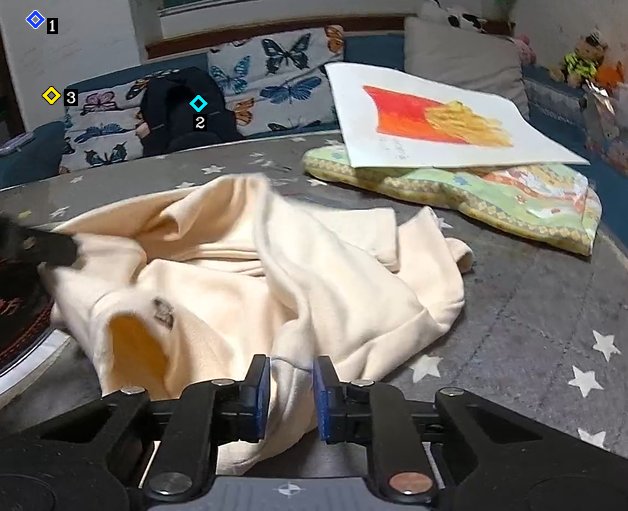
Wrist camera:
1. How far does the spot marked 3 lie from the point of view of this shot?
approximately 1.74 meters
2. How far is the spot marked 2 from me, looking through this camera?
approximately 1.39 meters
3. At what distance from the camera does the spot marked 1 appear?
approximately 1.49 meters
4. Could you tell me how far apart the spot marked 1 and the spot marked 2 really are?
approximately 1.21 meters
